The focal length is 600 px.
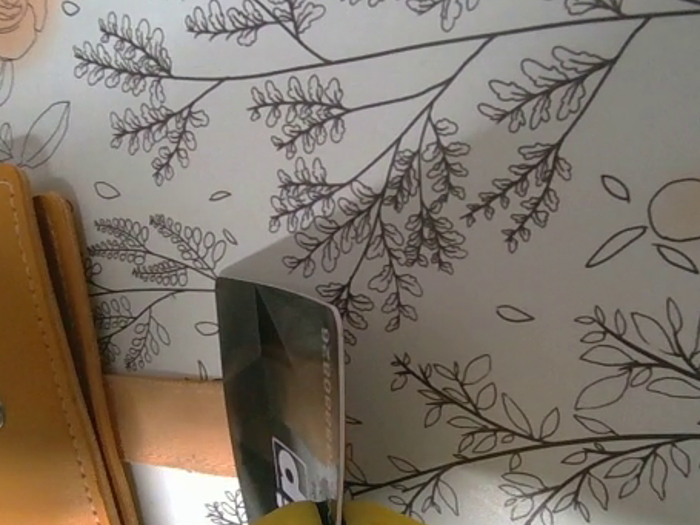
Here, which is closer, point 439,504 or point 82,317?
point 439,504

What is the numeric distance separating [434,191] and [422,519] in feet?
0.198

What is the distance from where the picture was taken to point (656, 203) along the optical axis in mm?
86

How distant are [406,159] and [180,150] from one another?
0.046 metres

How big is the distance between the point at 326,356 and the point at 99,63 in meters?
0.080

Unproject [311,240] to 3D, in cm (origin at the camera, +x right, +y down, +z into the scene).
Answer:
(-0.7, -0.4, 10.9)

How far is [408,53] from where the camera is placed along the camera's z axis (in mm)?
97

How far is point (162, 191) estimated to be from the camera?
4.78 inches

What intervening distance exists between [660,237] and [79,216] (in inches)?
4.48

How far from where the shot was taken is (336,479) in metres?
0.087

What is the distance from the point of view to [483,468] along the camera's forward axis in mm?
103

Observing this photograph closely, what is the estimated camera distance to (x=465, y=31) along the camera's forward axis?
0.305 feet

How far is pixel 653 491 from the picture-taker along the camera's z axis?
9.2 centimetres

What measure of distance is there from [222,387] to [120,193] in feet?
0.151

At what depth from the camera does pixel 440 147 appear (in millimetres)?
97

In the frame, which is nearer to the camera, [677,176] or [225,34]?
[677,176]

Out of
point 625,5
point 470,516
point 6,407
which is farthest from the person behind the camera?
point 6,407

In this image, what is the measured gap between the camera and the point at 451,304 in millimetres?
101

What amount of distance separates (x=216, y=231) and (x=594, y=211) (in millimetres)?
68

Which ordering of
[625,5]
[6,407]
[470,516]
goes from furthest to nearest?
[6,407] > [470,516] > [625,5]

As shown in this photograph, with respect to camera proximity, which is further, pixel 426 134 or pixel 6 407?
pixel 6 407

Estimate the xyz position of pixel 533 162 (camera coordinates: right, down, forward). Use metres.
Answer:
(0.027, -0.015, 0.092)

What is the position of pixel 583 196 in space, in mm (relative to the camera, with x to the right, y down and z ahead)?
(34, -10, 90)
